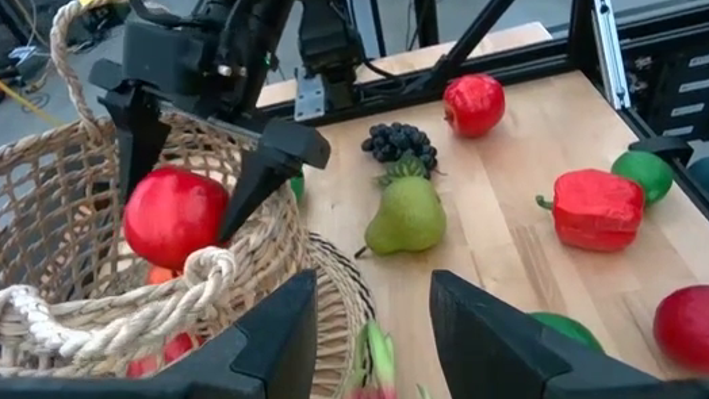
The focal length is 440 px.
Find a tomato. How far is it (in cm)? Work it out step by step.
Pixel: (474, 98)
Edges: (474, 75), (474, 137)
Size in the image = 137 - 75 = 62 px
Real size ~ 8.2 cm
Distance from the camera = focal length * real size / size in the image = 440 * 8.2 / 62 = 58.2 cm
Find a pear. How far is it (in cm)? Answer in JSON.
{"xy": [407, 223], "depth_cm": 46.0}
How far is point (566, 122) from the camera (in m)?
0.584
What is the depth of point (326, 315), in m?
0.464
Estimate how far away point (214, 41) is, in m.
0.250
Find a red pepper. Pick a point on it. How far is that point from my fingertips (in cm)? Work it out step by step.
Where the fingertips would meet: at (375, 295), depth ~ 11.0 cm
Red pepper: at (597, 206), depth ~ 40.8 cm
Ahead = object depth - fingertip depth = 40.8 - 11.0 = 29.8 cm
Right of the fingertips ~ 23.6 cm
Down from the fingertips ~ -3.1 cm
Distance = sqrt(ahead**2 + right**2 + down**2) = sqrt(29.8**2 + 23.6**2 + (-3.1)**2) = 38.1 cm
